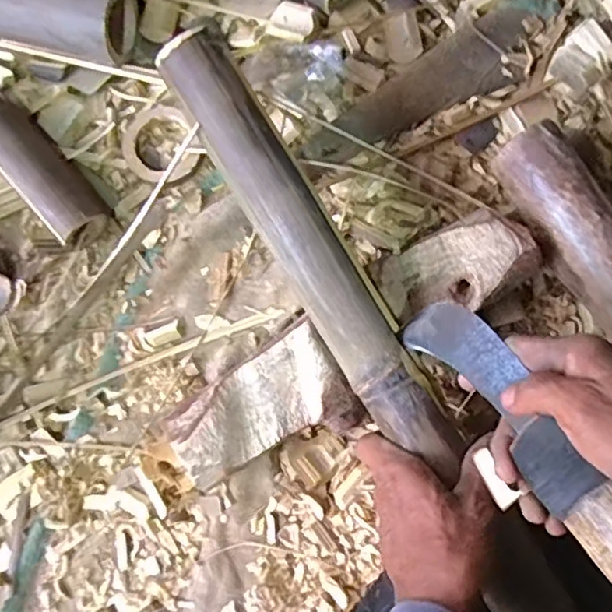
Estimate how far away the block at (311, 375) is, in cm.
50.0
